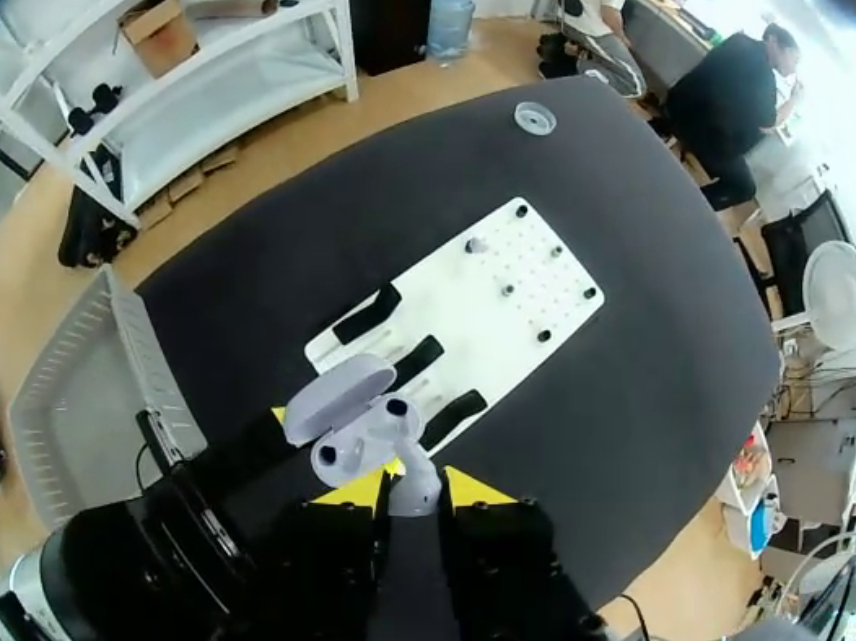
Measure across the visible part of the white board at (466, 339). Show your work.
True size: about 15.6 cm
Edges: (412, 269), (507, 393)
Apparent size = sqrt((507 - 412)^2 + (393 - 269)^2) = 156 px
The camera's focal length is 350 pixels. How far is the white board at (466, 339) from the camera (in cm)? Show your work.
Depth = focal length * true size / apparent size = 350 * 15.6 / 156 = 35.0 cm
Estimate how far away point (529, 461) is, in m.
0.33
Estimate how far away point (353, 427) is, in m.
0.13
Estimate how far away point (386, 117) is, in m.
1.21
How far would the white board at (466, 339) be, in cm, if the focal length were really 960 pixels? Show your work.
Depth = focal length * true size / apparent size = 960 * 15.6 / 156 = 96.0 cm
